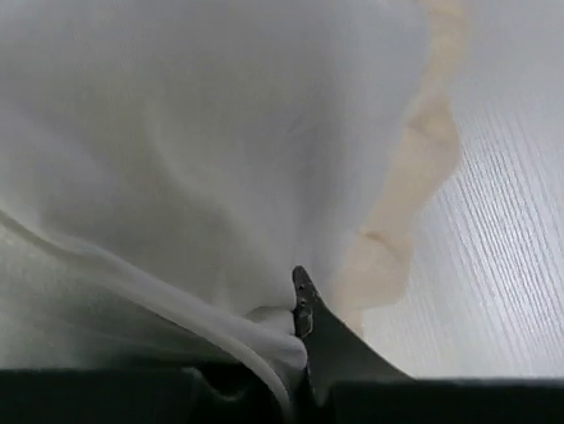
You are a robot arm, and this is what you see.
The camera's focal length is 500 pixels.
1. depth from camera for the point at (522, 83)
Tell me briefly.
The estimated depth of the point at (522, 83) from the camera is 27.3 cm.
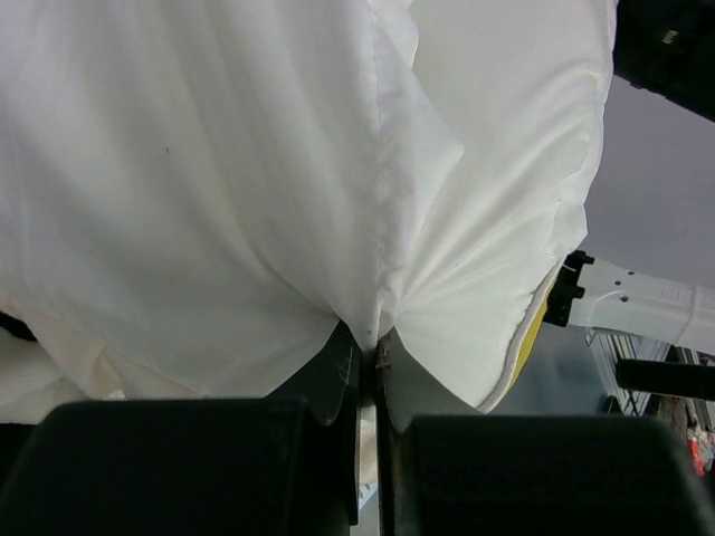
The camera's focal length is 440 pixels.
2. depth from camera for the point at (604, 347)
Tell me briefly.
The estimated depth of the point at (604, 347) from the camera is 86.5 cm.
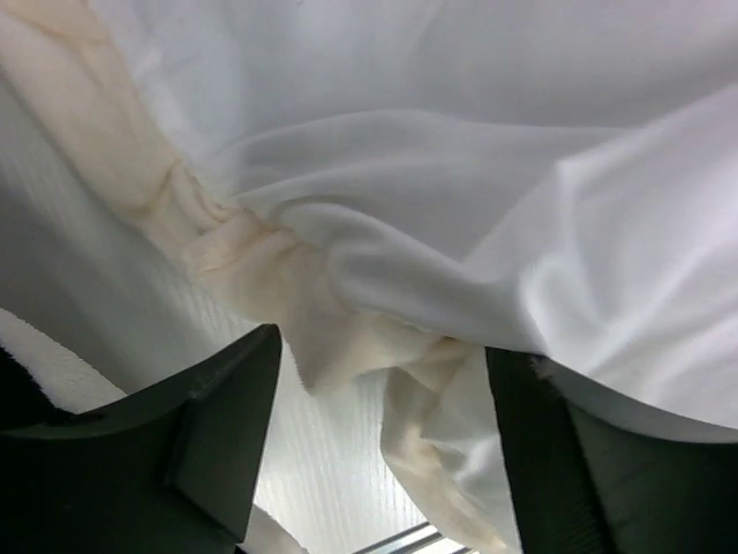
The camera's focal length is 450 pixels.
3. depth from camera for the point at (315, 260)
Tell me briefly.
The estimated depth of the point at (315, 260) from the camera is 15.0 cm.
